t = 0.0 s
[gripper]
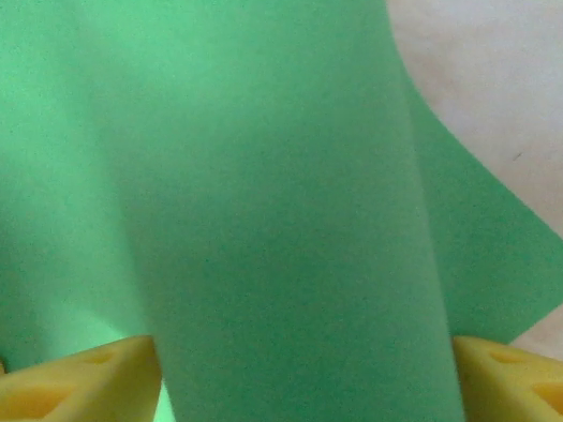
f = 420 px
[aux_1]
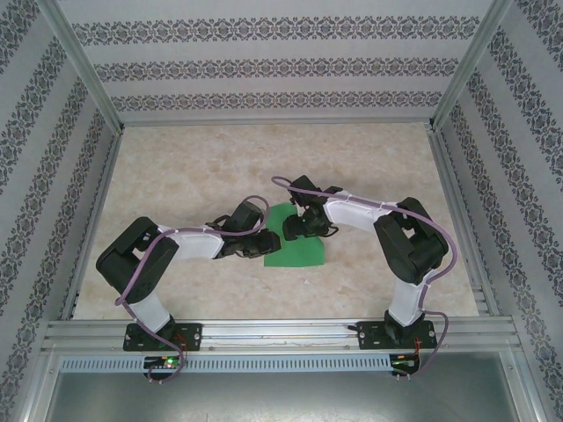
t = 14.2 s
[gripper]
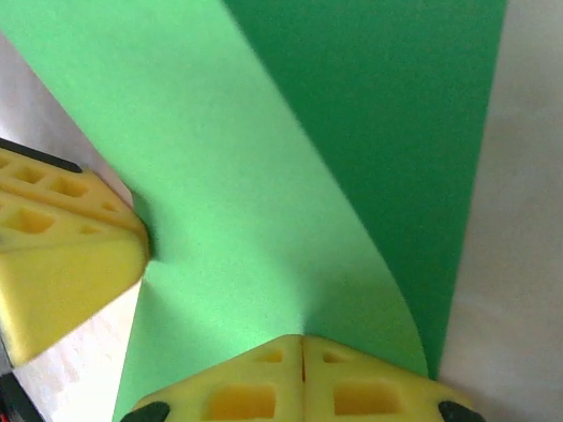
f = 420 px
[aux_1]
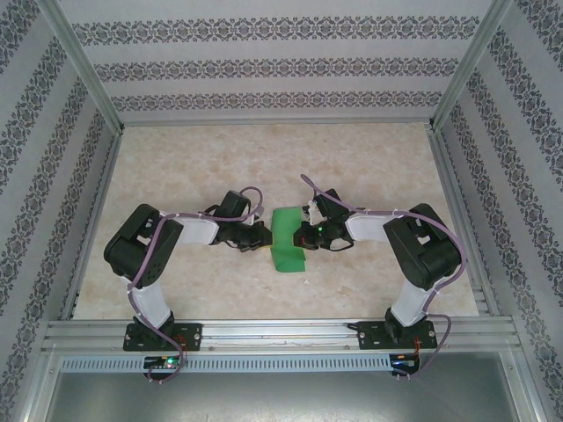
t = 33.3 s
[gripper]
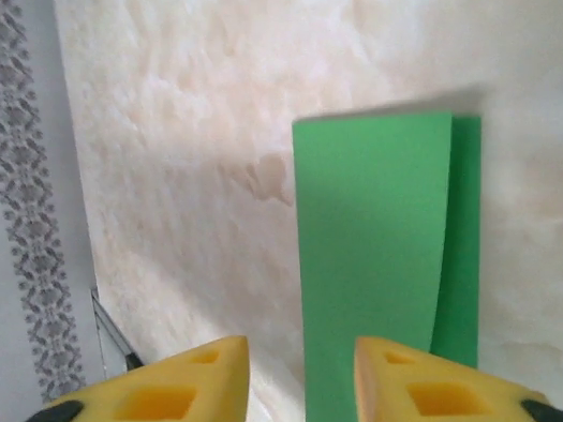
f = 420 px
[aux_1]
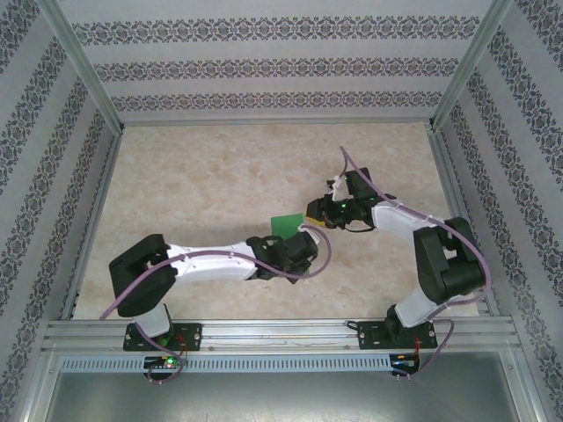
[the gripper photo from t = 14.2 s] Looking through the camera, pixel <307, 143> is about 76 mm away.
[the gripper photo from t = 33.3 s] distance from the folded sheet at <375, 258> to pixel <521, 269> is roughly 59 mm
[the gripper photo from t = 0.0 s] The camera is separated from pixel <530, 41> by 73 mm.
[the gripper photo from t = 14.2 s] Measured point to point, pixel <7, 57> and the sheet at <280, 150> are 159 mm apart.
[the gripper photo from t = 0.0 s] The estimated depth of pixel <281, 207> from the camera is 88 mm.
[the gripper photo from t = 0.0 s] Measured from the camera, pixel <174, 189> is 92 mm away.
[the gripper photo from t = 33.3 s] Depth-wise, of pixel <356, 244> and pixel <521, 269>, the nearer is pixel <521, 269>.
